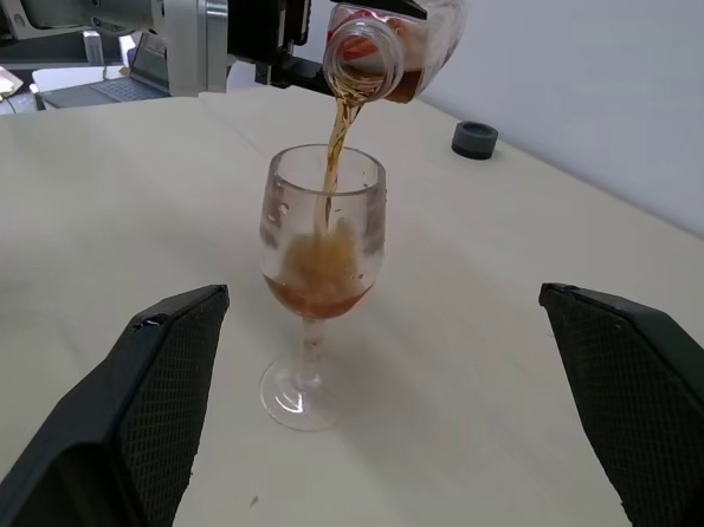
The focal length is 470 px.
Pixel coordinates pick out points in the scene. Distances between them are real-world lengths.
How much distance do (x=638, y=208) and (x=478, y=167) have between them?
21.3 cm

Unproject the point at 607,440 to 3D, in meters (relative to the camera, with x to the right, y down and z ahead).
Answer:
(0.043, 0.030, 0.080)

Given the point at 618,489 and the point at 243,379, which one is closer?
the point at 618,489

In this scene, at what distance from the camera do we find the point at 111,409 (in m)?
0.06

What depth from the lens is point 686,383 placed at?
0.210ft

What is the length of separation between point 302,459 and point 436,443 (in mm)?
86

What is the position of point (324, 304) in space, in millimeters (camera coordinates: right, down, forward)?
(-14, 21, 244)

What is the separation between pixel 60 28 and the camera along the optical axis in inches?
10.24

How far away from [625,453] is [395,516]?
0.22 metres

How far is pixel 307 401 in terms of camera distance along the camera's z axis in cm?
31.5

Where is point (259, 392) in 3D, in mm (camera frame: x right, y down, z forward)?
(-62, 87, 316)

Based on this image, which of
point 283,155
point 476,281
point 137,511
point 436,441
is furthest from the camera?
point 476,281

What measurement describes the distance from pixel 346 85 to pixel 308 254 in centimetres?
8.8

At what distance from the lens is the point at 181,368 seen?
0.07m

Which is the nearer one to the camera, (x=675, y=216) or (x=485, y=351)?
(x=485, y=351)

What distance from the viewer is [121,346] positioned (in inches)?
2.75

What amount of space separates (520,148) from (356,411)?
0.57 m

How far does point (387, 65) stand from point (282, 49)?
6.3 cm

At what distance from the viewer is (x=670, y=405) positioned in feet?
0.22

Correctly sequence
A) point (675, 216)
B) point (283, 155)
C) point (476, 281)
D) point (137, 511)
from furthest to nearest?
point (675, 216) → point (476, 281) → point (283, 155) → point (137, 511)

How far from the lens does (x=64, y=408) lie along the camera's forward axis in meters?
0.06

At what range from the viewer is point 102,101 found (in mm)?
1002

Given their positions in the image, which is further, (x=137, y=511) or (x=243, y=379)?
(x=243, y=379)
